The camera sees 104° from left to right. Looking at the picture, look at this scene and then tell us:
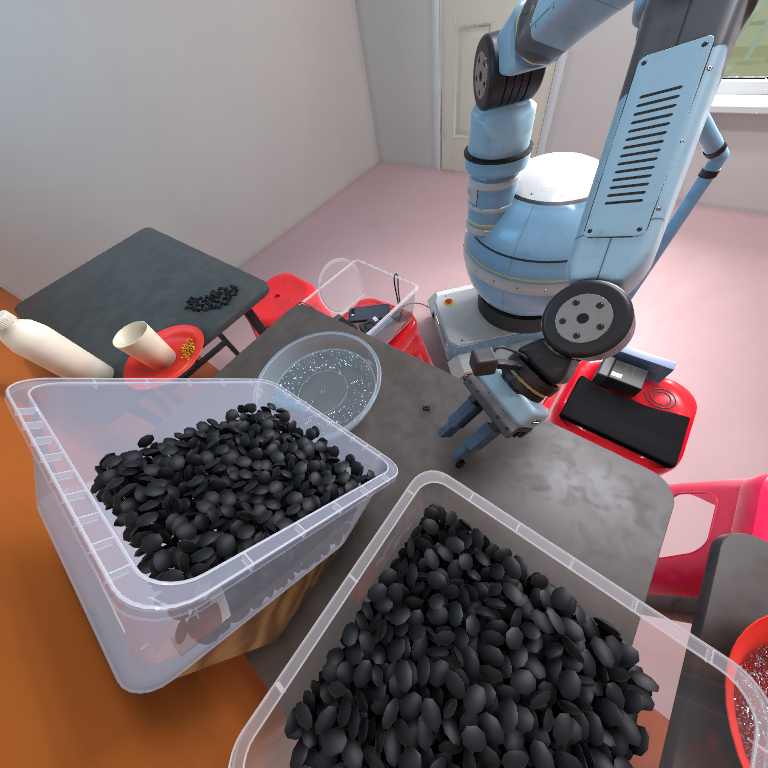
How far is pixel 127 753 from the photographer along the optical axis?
10.06 inches

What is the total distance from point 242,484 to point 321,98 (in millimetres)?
2970

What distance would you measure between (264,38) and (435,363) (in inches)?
89.12

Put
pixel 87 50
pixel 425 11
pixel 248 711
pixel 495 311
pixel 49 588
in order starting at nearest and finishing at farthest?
pixel 49 588
pixel 248 711
pixel 495 311
pixel 87 50
pixel 425 11

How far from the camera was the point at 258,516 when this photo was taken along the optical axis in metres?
0.325

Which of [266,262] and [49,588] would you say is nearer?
[49,588]

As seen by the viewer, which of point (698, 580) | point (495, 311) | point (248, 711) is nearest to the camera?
point (248, 711)

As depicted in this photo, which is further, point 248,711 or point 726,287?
point 726,287

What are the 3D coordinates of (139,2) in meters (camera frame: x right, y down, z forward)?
(-1.149, -1.793, 1.395)

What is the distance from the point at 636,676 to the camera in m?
0.285

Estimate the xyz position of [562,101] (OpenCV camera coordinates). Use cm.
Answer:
(111.5, -176.4, 185.5)

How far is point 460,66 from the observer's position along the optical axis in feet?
6.687

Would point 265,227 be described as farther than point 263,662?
Yes

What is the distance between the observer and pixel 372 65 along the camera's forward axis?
235.6cm

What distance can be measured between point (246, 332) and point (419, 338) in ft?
4.121

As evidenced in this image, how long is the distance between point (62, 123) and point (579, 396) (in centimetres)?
243.0

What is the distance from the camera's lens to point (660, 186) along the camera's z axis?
26.7 centimetres

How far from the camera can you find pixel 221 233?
6.911 feet

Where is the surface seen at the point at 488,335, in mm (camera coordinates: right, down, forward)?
(451, -209, 1282)

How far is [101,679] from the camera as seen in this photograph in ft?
0.952

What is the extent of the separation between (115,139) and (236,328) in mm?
1067

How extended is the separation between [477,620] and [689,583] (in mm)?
760

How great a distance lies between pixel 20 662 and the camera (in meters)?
0.256
